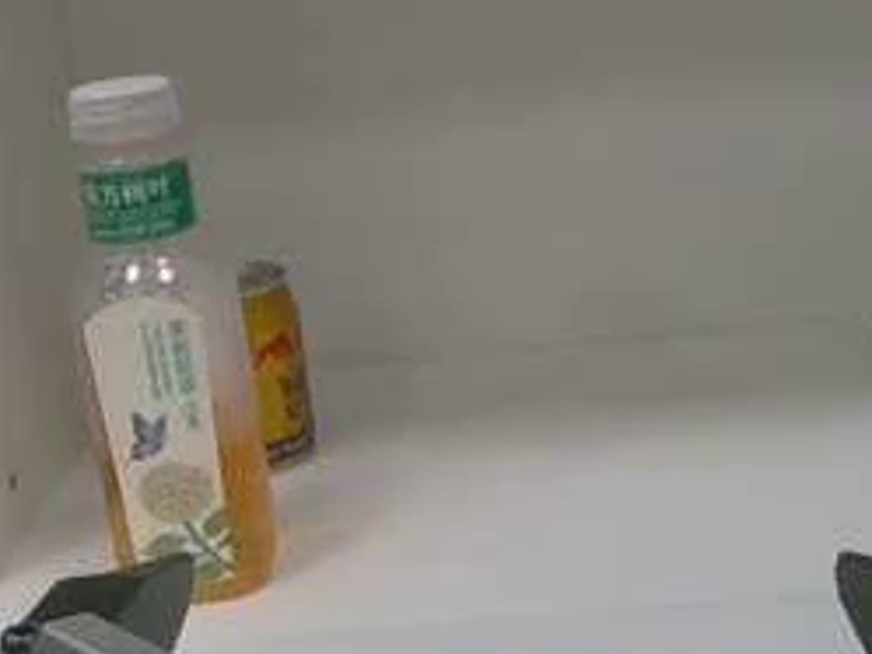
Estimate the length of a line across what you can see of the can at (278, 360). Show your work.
Real size ≈ 9.3 cm
Opposite edges: (264, 265), (293, 459)
Size in pixels = √((293 - 264)² + (459 - 265)²) = 196 px
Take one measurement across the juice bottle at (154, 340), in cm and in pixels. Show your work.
Real size ≈ 5.9 cm
Opposite edges: (80, 353), (239, 326)
Size in pixels = √((239 - 80)² + (353 - 326)²) = 161 px
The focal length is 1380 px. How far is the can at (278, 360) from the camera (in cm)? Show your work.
Depth = focal length · real size / size in pixels = 1380 · 9.3 / 196 = 65.5 cm
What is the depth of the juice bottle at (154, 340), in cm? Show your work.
Depth = focal length · real size / size in pixels = 1380 · 5.9 / 161 = 50.6 cm
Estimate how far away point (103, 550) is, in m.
0.592
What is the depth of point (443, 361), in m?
0.775
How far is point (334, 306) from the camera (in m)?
0.781
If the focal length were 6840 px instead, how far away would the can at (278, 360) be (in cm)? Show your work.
Depth = focal length · real size / size in pixels = 6840 · 9.3 / 196 = 324.6 cm
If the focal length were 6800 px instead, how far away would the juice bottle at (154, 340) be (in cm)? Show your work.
Depth = focal length · real size / size in pixels = 6800 · 5.9 / 161 = 249.2 cm
